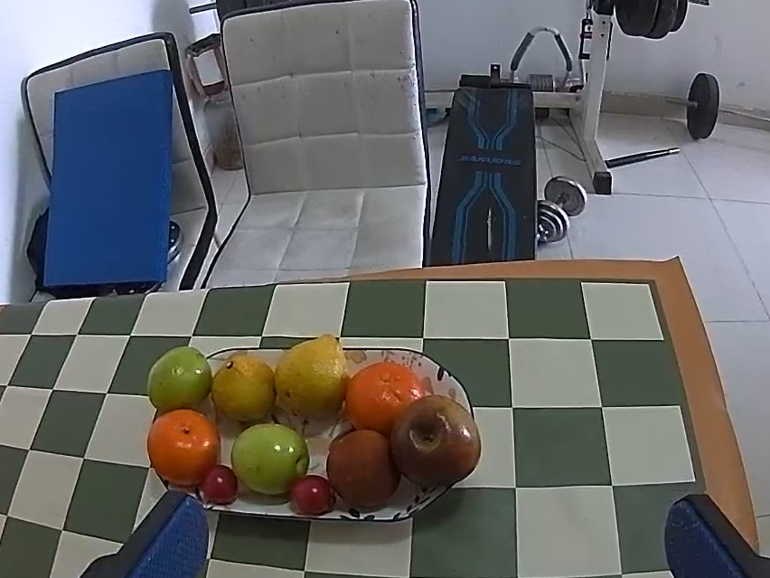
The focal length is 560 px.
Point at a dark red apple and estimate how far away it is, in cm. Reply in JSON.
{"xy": [436, 435], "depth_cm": 36.8}
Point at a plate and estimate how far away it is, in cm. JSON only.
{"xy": [245, 505], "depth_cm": 39.7}
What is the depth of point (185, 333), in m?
0.535
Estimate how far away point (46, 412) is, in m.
0.476
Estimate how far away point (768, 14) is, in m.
1.728
